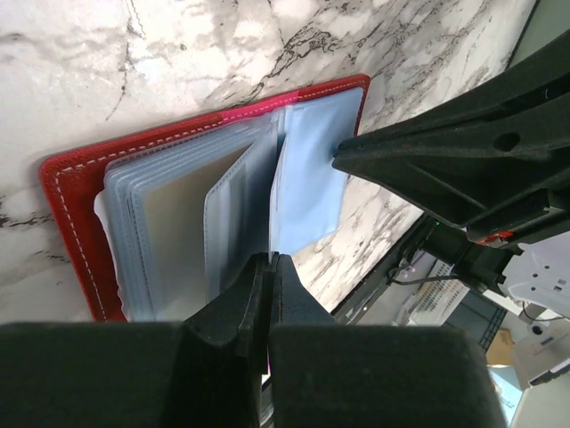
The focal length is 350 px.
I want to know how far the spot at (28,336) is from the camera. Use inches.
1.3 in
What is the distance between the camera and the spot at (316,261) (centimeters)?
27.8 cm
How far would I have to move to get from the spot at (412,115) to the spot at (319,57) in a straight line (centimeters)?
15.2 cm
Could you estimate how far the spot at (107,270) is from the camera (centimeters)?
11.6 cm
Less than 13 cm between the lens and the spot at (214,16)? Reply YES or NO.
YES
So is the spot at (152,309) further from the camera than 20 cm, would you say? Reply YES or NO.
NO
